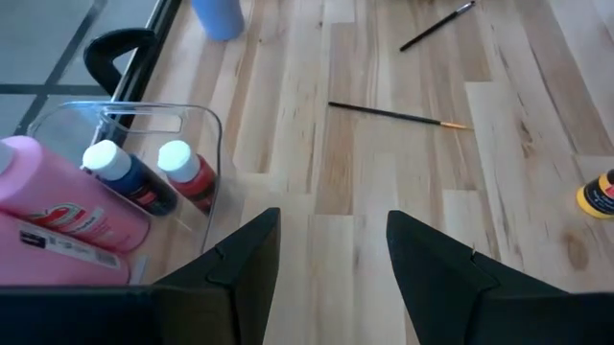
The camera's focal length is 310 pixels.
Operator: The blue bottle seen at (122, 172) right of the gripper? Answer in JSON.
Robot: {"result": false}
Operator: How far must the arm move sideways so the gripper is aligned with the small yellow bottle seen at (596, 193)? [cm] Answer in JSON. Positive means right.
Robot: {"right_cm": 24.2}
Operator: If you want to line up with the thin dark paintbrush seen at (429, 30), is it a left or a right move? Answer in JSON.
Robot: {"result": "right"}
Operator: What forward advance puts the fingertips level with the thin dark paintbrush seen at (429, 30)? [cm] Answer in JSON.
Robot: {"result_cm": 35.8}
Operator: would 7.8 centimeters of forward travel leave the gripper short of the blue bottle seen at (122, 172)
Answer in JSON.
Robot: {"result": true}
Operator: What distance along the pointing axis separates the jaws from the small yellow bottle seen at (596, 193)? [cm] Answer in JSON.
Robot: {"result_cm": 15.4}
